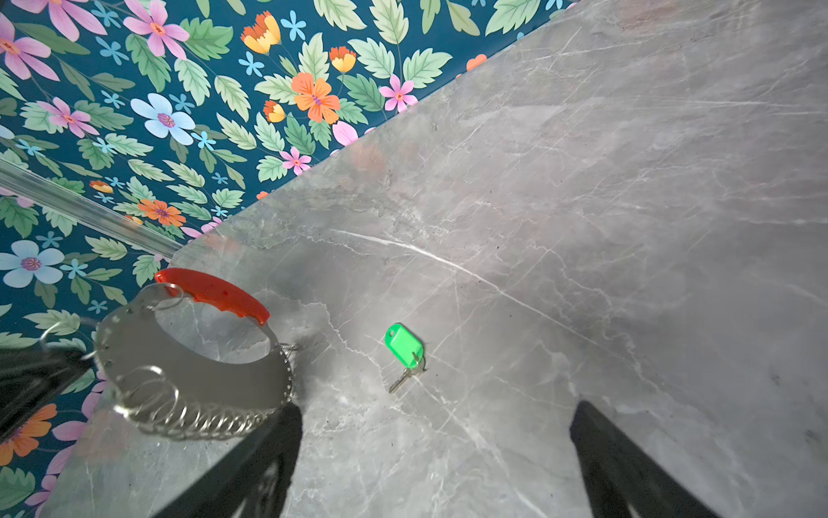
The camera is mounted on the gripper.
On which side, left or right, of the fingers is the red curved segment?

My answer: left.

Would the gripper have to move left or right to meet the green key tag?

Left, I think.

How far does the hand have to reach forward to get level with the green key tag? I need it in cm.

13.6 cm ahead.

